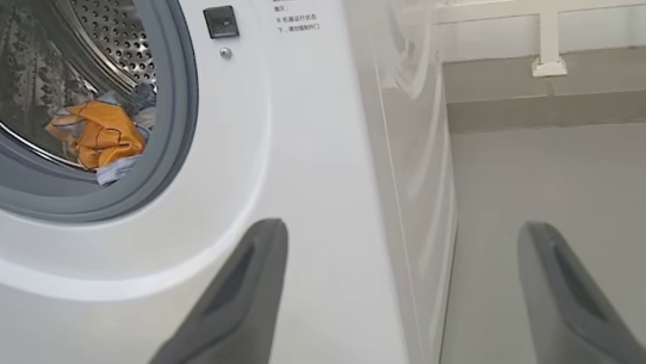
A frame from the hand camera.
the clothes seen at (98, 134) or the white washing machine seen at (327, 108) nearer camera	The white washing machine.
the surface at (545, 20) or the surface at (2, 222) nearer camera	The surface at (2, 222).
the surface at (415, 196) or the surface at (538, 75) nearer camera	The surface at (415, 196).
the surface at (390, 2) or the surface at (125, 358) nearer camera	The surface at (390, 2).
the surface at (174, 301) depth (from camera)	55.8 cm.
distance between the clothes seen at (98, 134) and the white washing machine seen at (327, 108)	30.6 cm.
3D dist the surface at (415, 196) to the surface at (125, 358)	34.4 cm.
